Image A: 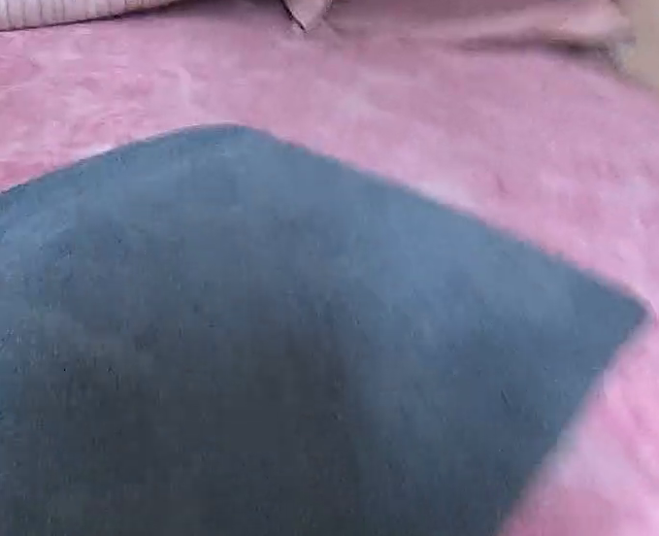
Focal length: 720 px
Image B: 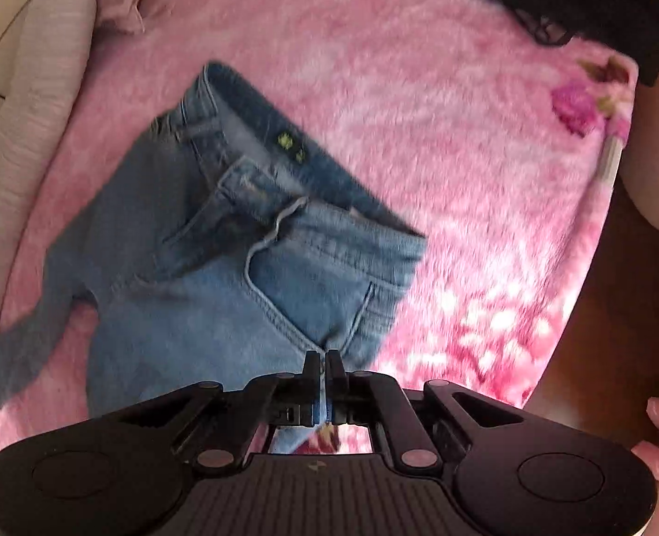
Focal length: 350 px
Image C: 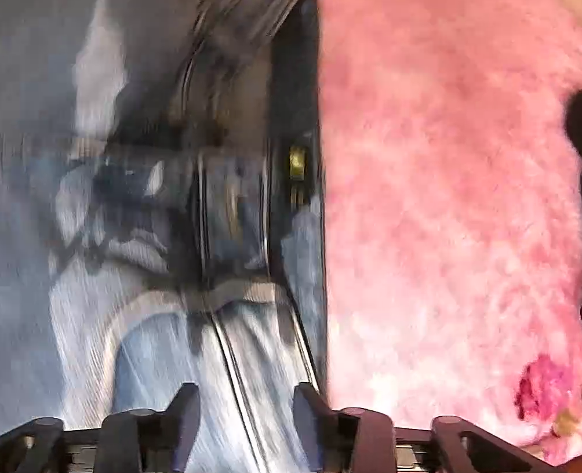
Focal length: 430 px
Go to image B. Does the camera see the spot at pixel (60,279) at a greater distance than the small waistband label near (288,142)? Yes
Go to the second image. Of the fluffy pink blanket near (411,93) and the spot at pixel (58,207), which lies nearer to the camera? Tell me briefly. The fluffy pink blanket near (411,93).
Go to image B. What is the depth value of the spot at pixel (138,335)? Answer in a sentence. I'd estimate 29.0 cm.
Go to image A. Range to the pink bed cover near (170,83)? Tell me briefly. Close to 61.7 cm.
